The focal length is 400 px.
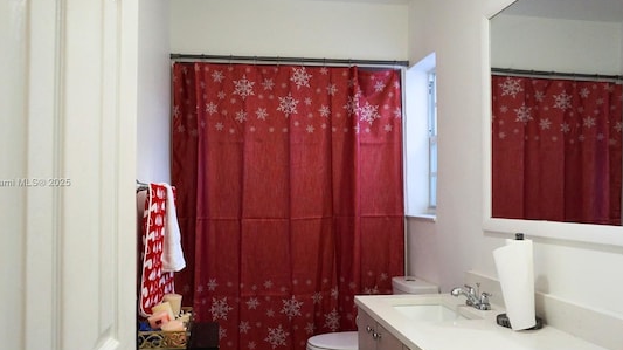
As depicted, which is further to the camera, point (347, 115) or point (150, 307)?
point (347, 115)

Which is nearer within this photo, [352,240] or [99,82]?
[99,82]

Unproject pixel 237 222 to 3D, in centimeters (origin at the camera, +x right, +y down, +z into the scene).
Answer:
(-46, 30, 248)

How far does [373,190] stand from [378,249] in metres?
0.39

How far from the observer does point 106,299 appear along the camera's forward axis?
0.70 meters

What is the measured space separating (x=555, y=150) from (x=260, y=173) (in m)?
1.56

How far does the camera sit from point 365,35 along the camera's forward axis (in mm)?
2741

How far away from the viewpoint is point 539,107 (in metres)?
1.63

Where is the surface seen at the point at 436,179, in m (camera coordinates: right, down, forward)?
(0.73, 0.03, 2.41)

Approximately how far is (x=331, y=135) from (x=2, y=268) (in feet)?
7.49

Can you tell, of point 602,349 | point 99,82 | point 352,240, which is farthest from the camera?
point 352,240

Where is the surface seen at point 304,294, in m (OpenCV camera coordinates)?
(-0.05, 0.75, 2.51)

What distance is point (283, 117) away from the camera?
2.56 m

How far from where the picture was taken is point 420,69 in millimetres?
2697

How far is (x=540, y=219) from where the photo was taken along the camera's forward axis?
1.55m

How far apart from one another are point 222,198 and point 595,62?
6.29 feet

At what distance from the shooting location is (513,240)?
1497mm

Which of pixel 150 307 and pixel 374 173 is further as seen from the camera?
pixel 374 173

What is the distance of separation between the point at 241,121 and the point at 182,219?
2.32 ft

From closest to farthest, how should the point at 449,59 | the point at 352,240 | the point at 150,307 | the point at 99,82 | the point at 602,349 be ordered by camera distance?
the point at 99,82 → the point at 602,349 → the point at 150,307 → the point at 449,59 → the point at 352,240

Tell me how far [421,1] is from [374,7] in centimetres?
32

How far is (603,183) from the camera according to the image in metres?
1.34

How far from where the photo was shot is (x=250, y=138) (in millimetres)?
2505
